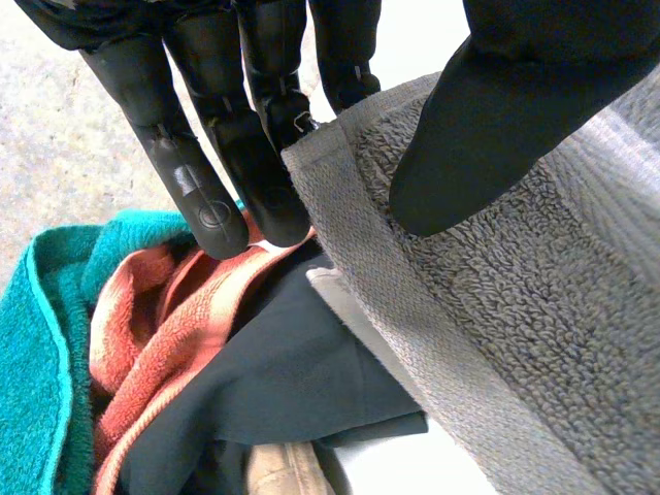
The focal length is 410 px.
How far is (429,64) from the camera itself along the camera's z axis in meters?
0.35

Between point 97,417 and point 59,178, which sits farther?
point 59,178

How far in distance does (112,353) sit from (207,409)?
8.4 cm

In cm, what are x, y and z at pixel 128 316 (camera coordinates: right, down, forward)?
(-12.0, 3.9, 23.9)

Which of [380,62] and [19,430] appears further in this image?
[380,62]

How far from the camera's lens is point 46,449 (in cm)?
19.1

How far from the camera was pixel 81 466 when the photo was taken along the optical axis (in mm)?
198

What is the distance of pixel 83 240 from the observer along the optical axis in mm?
294

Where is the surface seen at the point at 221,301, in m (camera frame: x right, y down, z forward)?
(-0.062, 0.028, 0.227)

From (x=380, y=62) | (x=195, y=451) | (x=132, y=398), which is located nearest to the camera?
(x=195, y=451)

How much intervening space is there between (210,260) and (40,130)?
35.6 centimetres

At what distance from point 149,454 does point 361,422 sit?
96 millimetres

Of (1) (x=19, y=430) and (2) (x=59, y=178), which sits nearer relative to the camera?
(1) (x=19, y=430)

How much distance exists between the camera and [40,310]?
24.5 cm

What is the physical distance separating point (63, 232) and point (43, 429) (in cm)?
14.1

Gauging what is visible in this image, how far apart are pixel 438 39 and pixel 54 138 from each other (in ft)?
1.49

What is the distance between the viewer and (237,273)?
241 millimetres

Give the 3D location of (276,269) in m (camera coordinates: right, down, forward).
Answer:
(-0.035, 0.012, 0.260)

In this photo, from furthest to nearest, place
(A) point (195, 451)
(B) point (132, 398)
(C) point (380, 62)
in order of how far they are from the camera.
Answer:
(C) point (380, 62), (B) point (132, 398), (A) point (195, 451)

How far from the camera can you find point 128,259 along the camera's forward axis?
256 mm

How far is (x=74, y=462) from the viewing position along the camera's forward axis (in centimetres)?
19.6

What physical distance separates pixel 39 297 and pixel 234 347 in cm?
14.0

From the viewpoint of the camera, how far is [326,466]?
22.2 cm
